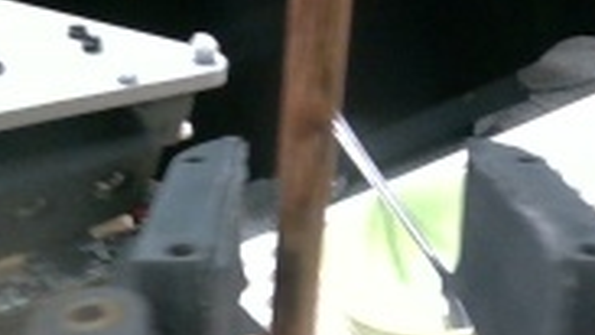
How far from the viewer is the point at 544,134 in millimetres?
538

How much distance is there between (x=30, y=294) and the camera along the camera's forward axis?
160 millimetres

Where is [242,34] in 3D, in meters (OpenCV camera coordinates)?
(-0.103, -0.249, 1.315)

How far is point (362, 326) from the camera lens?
0.315 m

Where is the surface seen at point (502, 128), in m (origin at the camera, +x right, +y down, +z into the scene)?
(0.494, -0.095, 1.707)

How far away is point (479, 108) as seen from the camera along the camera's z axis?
1727 millimetres

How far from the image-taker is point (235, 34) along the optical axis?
51.54 inches

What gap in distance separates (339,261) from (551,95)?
151.8cm

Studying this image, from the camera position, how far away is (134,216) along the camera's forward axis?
17.8cm

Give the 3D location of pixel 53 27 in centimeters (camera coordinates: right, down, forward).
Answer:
(-5.4, -3.1, 15.4)

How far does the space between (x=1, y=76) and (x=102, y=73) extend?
0.063 feet

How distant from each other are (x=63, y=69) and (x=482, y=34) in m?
1.580

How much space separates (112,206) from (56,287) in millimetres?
22

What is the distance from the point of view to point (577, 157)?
1.648 feet

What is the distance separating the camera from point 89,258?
0.558ft

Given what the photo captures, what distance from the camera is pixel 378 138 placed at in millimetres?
1627
